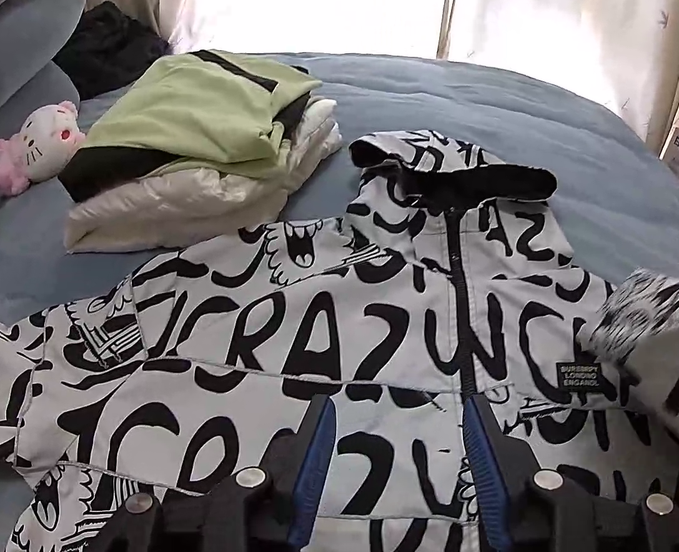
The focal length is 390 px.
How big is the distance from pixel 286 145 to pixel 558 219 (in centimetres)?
35.3

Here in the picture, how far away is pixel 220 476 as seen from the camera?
0.727 ft

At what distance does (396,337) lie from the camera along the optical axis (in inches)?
12.44

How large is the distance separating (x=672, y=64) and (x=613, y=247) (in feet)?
3.192

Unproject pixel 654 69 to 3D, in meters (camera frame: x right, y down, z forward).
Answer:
(0.927, -0.681, 0.761)

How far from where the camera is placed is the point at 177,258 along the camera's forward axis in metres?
0.354

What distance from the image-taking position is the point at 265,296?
33.2 cm

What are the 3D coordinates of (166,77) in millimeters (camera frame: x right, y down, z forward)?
(-242, -270, 438)

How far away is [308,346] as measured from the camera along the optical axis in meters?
0.307

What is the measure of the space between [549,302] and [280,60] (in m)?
0.997

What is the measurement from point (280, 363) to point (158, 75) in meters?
0.441

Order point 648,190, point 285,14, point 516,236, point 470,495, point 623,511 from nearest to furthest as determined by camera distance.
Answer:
point 623,511 < point 470,495 < point 516,236 < point 648,190 < point 285,14

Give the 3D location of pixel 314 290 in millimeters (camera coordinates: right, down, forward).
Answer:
(-22, 12, 336)

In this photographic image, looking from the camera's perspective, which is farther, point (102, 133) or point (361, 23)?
point (361, 23)

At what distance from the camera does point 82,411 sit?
23.2cm

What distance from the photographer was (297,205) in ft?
1.480

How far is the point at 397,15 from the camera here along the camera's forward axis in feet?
3.259

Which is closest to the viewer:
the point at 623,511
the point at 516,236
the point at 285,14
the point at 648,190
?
the point at 623,511

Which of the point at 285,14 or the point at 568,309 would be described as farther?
the point at 285,14

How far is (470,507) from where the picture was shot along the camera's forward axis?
0.669 ft

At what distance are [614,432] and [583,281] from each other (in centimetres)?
17.9

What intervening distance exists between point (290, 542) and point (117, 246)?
42.0cm

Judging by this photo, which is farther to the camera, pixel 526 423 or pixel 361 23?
pixel 361 23
